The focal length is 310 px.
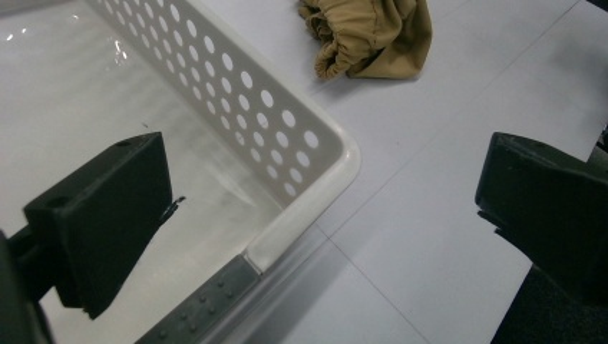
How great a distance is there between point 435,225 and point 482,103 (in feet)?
0.494

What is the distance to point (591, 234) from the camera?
6.1 centimetres

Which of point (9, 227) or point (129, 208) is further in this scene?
point (9, 227)

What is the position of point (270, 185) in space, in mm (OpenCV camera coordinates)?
(-21, 8, 195)

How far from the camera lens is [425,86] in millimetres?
288

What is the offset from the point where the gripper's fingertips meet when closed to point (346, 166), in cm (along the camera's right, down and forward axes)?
(1.2, 0.3, 1.4)

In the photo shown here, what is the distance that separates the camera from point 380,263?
7.61 inches

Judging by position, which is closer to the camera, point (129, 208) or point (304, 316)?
point (129, 208)

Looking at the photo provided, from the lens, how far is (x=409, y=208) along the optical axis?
0.218m

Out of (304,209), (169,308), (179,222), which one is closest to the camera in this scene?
(304,209)

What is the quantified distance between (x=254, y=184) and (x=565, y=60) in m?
0.401

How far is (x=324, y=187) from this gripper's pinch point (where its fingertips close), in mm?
13

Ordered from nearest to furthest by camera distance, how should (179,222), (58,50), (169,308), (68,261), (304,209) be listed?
(68,261) < (304,209) < (169,308) < (179,222) < (58,50)

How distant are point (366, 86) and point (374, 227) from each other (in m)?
0.130

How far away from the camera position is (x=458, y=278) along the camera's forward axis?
0.649ft

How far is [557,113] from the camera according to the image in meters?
0.309

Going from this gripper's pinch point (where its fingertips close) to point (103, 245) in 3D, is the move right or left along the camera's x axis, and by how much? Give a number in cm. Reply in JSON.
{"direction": "left", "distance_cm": 4.5}

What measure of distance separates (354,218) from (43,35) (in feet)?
0.869

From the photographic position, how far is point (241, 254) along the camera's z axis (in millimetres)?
97

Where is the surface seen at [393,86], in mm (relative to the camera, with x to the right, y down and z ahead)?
(80, -77, 279)

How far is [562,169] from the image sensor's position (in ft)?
0.215

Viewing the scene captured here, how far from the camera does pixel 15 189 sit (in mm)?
172

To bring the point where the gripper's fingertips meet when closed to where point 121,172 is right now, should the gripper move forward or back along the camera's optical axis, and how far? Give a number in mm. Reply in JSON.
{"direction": "back", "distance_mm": 41}

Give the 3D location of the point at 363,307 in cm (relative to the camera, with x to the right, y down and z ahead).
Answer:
(3.4, 7.7, 17.8)

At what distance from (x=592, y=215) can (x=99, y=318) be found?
0.624ft

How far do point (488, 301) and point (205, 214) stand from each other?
0.602ft
